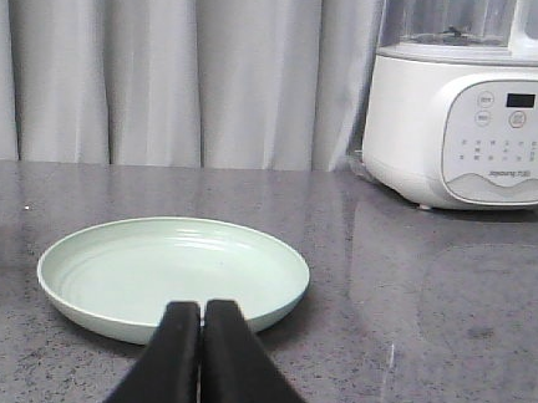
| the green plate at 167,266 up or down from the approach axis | down |
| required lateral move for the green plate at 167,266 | left |
